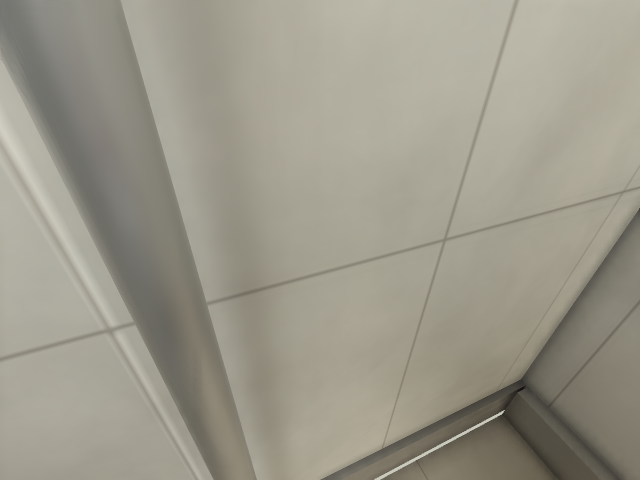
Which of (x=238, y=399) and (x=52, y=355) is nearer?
(x=52, y=355)

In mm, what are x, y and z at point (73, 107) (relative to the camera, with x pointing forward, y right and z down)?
(67, -53, -29)

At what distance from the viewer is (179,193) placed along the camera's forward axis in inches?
7.40

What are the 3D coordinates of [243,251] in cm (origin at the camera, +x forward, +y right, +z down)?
(22.9, -5.6, 0.8)

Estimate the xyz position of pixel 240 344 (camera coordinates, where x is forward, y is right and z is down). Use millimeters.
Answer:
(283, -73, 95)

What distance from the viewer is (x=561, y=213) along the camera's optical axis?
38.1cm

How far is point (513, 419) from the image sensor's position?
73.0 cm

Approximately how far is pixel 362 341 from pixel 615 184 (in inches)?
14.90

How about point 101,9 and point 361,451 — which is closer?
point 101,9

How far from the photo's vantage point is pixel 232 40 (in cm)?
15.7

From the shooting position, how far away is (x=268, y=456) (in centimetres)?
43.0

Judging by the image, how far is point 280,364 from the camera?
32.4 centimetres

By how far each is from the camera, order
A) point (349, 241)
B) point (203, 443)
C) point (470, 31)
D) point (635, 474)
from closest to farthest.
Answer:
1. point (203, 443)
2. point (470, 31)
3. point (349, 241)
4. point (635, 474)

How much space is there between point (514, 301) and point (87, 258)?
20.69 inches

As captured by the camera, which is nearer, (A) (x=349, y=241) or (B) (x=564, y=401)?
(A) (x=349, y=241)

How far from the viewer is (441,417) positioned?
2.124 feet

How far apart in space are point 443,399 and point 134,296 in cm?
63.9

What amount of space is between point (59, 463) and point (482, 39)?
0.483 meters

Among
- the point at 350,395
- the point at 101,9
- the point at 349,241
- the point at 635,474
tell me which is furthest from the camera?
the point at 635,474

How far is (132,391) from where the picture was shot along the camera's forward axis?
0.262m

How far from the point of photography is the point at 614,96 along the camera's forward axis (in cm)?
29.9

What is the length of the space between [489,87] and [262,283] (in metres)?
0.232

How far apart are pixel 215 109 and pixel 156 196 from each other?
0.339ft
